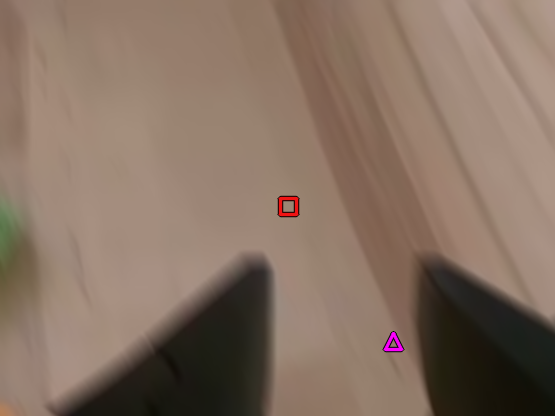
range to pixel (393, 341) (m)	0.222
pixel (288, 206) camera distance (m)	0.244
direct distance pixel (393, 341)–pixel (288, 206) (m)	0.060
